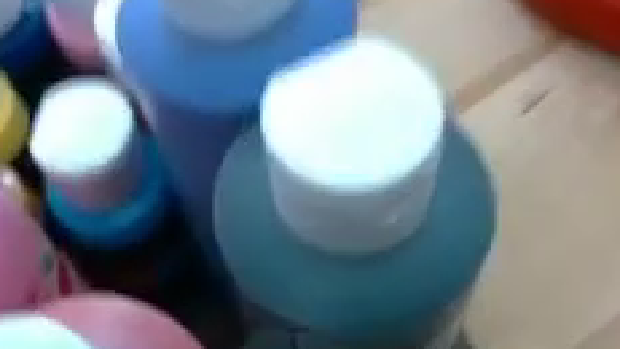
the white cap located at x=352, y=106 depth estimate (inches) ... 5.1
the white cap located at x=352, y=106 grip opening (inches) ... 1.0
